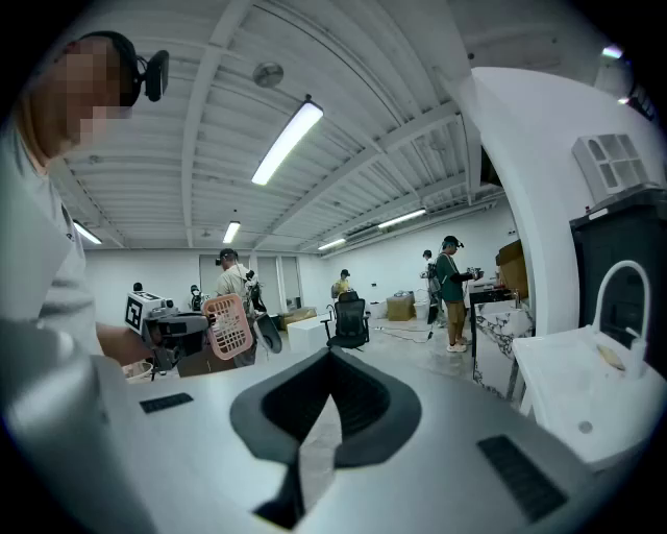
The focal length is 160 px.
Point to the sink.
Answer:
(590, 402)

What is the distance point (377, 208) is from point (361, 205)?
1.419 ft

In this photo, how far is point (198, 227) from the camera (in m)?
2.791

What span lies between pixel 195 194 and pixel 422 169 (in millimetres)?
3757

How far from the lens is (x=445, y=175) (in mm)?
2318

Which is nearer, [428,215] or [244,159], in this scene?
[244,159]

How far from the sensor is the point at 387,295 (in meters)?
4.887

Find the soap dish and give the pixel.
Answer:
[612,357]

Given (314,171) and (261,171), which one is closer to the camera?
(261,171)

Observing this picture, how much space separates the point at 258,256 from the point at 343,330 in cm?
376.1

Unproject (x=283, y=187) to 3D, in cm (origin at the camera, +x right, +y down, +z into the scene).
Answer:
(-79.7, -133.4, 235.3)

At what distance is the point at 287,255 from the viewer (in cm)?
522.7

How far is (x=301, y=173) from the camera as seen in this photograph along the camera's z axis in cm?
211.2

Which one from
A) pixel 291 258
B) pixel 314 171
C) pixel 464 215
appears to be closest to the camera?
pixel 314 171

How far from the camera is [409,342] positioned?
2.476m

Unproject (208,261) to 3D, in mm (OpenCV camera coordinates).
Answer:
(-3620, -220, 3928)

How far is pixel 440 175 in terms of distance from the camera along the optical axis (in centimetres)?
233.9

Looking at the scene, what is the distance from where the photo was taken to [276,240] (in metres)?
4.639

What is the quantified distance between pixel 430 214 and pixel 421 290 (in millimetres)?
2143
